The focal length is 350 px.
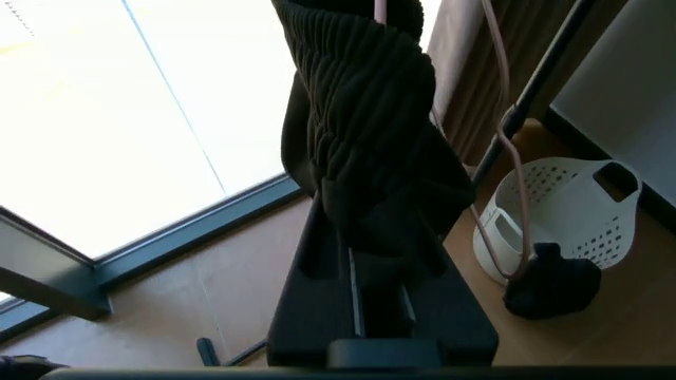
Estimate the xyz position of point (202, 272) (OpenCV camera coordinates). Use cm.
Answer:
(-46.3, 28.7, 119.6)

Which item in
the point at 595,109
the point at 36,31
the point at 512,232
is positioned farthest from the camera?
the point at 595,109

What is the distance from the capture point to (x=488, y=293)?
1.184 metres

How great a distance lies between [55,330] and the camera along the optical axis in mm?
1093

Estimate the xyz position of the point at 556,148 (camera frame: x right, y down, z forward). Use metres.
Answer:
(0.959, -0.185, 1.481)

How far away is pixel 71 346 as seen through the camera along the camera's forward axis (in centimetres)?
106.7

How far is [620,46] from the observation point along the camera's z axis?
3.896 ft

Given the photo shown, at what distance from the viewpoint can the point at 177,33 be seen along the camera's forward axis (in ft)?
2.283

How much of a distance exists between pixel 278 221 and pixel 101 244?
0.584 m

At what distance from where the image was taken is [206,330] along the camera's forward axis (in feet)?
3.565

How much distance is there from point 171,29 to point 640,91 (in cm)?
148.3

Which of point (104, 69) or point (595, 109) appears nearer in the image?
point (104, 69)

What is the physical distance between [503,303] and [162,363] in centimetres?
111.7

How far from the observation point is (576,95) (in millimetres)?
1397

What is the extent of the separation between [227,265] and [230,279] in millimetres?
54

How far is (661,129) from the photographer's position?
1.194 meters

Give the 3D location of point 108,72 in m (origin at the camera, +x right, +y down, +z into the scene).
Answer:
(-0.465, -0.243, 0.698)

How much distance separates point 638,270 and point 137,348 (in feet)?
5.621

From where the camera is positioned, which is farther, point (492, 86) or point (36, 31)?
point (492, 86)

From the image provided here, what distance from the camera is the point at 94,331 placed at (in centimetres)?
109.2

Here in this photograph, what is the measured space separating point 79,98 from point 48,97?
2.03 inches

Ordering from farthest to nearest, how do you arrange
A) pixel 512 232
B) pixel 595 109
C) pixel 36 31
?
pixel 595 109 > pixel 512 232 > pixel 36 31
